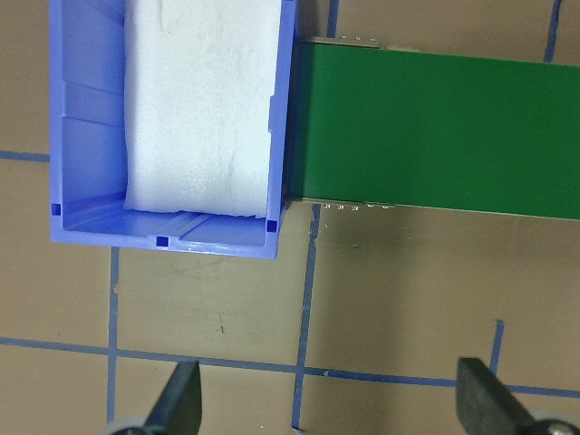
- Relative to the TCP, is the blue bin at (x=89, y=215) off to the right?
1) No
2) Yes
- 1
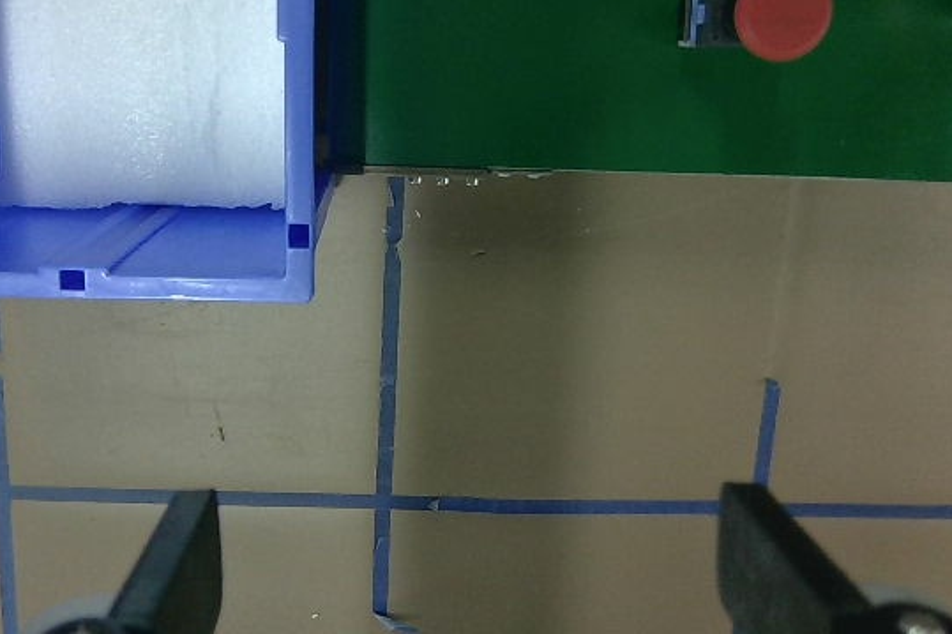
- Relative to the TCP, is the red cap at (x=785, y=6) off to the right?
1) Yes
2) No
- 1
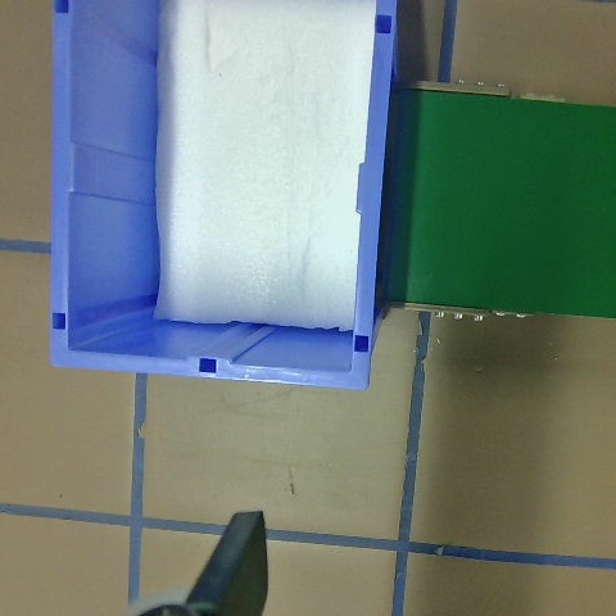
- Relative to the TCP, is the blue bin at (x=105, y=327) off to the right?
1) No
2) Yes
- 1
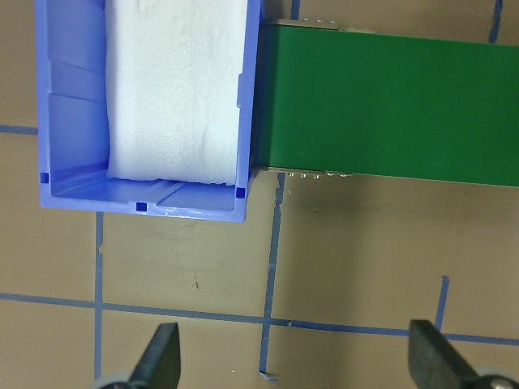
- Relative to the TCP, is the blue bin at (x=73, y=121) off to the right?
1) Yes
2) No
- 2
